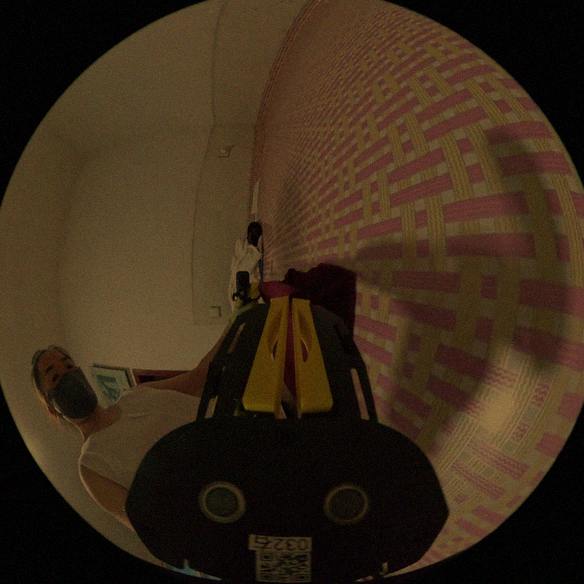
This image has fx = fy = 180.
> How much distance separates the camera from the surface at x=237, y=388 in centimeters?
roughly 6.2cm
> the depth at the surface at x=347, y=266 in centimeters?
roughly 21.4cm
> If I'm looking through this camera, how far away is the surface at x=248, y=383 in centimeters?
roughly 6.4cm
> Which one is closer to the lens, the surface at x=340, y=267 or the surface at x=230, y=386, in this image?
the surface at x=230, y=386
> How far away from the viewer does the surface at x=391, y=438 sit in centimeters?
roughly 3.9cm
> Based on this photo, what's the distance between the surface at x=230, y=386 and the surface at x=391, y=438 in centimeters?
roughly 6.3cm
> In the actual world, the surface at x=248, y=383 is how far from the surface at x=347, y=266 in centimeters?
roughly 18.7cm
